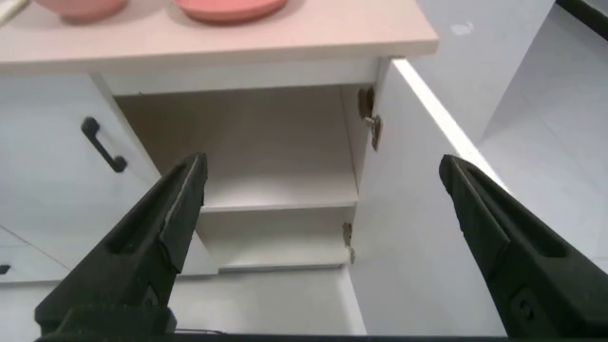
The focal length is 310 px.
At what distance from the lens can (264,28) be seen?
1.288 ft

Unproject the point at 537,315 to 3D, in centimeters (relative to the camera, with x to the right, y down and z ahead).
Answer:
(5.6, 3.5, 7.3)

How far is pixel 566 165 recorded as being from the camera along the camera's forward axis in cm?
122.8

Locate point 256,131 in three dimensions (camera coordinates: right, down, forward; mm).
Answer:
(-117, -98, 804)

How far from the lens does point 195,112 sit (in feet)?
2.752

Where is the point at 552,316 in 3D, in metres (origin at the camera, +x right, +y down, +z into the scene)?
(0.056, 0.033, 0.068)

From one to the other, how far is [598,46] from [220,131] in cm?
212.9

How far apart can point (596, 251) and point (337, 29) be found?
1230 millimetres

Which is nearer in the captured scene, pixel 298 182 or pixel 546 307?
pixel 546 307

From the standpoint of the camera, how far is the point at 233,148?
769 millimetres

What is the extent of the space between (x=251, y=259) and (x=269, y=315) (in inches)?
6.76

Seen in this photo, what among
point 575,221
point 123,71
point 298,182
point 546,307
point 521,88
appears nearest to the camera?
point 546,307

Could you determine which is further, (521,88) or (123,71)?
(521,88)

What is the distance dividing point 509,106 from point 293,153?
1.245 metres

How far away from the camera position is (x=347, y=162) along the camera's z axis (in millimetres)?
730

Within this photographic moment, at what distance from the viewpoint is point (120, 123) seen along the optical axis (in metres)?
0.447

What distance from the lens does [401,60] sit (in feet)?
1.240

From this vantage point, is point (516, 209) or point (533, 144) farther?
point (533, 144)

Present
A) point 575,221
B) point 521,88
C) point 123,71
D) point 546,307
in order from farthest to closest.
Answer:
point 521,88, point 575,221, point 123,71, point 546,307

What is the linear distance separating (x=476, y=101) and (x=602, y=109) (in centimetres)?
75.5

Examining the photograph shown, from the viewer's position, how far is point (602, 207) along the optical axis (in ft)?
3.674

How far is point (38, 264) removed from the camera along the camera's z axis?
0.836m

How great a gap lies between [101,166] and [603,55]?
2335mm
